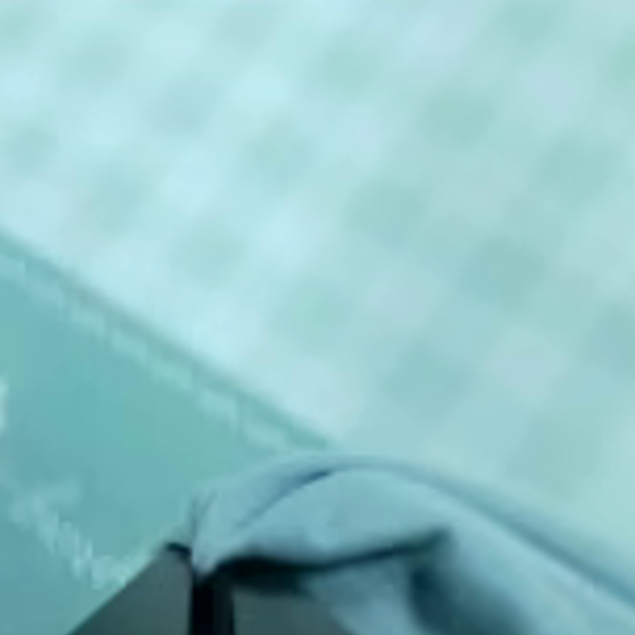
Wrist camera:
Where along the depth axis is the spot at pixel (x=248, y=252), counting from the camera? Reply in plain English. Approximately 58.2 centimeters.
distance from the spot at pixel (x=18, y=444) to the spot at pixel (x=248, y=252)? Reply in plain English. approx 18.2 centimeters
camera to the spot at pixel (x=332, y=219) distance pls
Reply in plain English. 58.0 centimeters, roughly.
